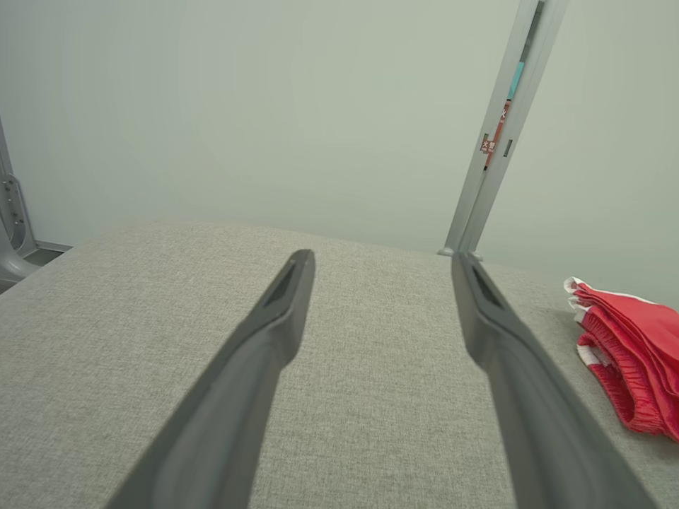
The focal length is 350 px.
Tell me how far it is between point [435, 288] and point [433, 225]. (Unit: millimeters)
403 millimeters.
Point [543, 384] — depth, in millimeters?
62 millimeters.
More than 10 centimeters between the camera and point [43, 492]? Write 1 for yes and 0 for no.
1
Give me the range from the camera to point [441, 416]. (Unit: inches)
9.4 inches.
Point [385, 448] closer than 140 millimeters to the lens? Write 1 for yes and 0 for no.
0
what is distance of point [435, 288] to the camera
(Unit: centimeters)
37.7 centimeters.
